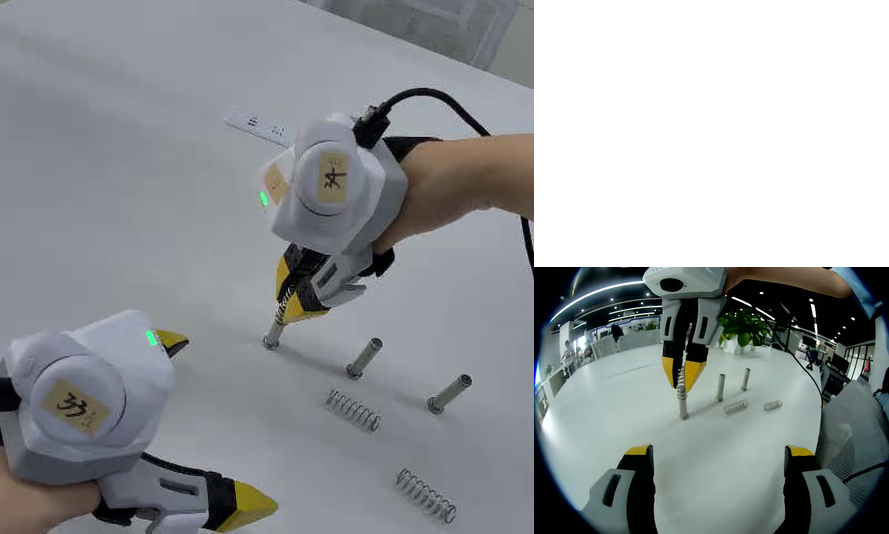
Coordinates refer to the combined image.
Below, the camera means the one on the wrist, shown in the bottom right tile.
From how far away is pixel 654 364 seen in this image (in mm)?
432

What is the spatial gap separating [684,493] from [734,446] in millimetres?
98

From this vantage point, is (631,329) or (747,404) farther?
(631,329)

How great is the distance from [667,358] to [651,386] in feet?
0.599

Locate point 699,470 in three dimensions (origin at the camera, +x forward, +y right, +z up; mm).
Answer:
(126, -20, -91)

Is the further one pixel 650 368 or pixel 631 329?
pixel 631 329

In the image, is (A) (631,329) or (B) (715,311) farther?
(A) (631,329)

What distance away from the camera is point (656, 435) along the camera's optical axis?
0.529 ft

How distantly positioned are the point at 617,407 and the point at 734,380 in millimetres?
328

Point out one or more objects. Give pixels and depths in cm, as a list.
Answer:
- held spring [681,386]: 16.2 cm

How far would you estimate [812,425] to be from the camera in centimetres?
20.2

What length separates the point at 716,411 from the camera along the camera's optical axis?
0.748 feet

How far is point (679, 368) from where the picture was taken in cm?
15.2

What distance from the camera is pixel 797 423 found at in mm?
208

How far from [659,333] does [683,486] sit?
114.6 cm

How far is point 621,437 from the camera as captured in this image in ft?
0.457

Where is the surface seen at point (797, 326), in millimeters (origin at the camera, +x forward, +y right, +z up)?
(4018, 4052, 3522)

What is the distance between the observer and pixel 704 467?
130mm
